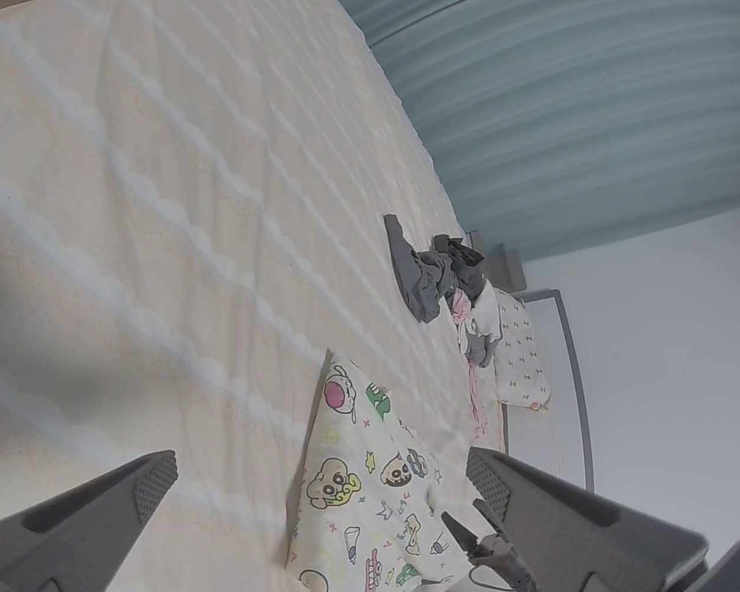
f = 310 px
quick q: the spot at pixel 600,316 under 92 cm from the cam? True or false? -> false
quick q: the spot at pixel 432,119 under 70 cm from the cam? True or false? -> false
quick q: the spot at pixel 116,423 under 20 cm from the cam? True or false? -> true
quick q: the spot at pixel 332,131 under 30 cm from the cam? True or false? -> false
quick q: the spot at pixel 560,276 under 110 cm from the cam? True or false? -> false
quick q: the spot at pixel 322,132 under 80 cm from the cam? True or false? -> true
